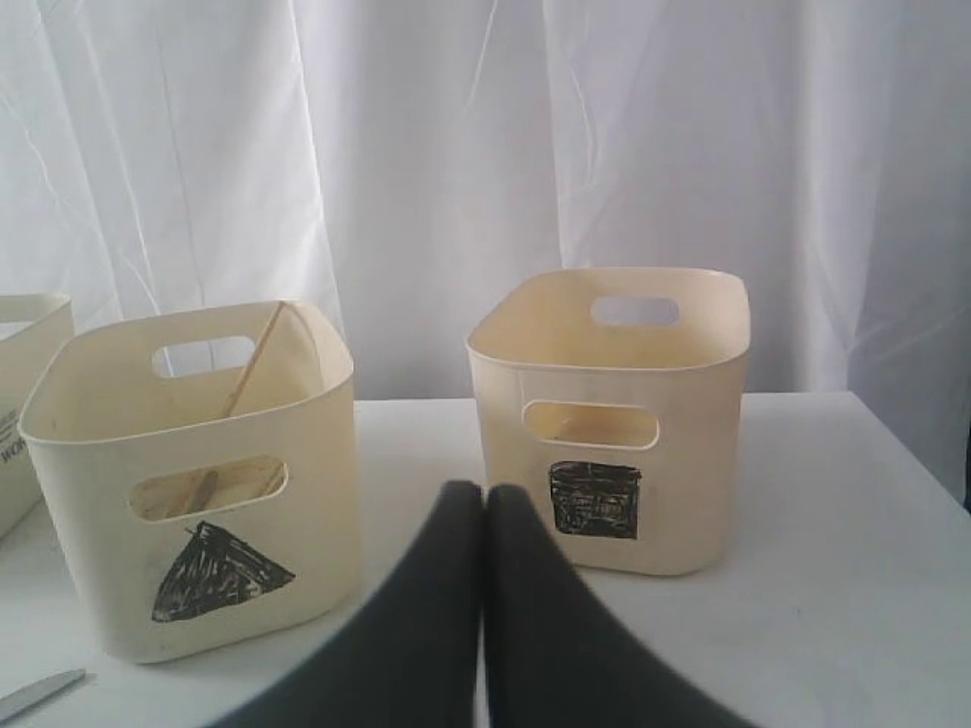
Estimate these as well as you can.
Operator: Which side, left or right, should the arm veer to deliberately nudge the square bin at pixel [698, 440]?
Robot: right
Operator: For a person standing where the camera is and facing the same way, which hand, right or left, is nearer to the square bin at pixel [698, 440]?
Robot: right
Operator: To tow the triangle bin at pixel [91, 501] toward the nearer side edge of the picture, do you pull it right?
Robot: no
